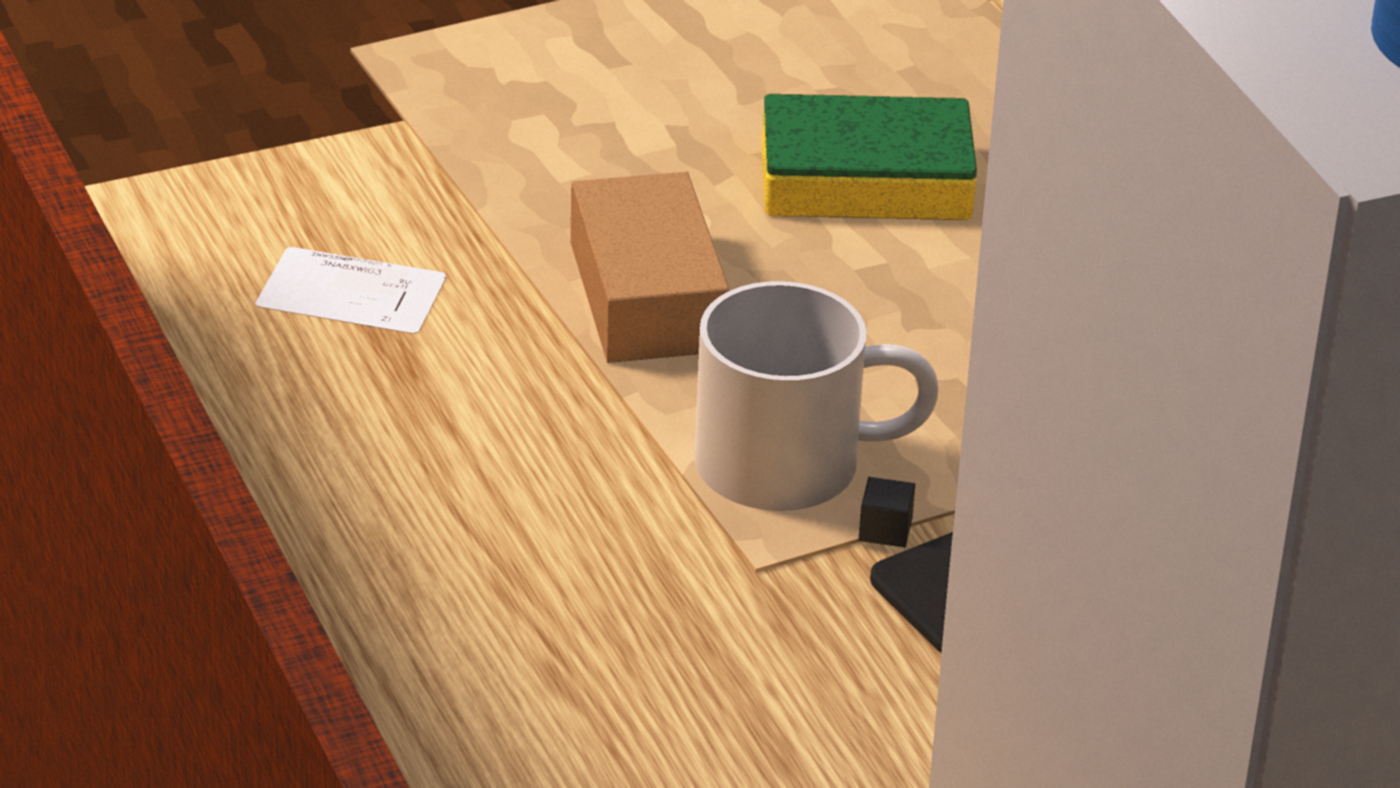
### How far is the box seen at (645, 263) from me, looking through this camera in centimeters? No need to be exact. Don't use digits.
one hundred ninety-six centimetres

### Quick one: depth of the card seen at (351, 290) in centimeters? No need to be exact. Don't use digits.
two hundred centimetres

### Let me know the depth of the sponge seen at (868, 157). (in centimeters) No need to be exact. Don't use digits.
two hundred five centimetres

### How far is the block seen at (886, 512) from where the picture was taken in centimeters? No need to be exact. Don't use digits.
one hundred eighty-four centimetres

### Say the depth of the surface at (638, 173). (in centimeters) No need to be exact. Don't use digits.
two hundred nine centimetres

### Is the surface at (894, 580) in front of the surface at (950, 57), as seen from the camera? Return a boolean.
true

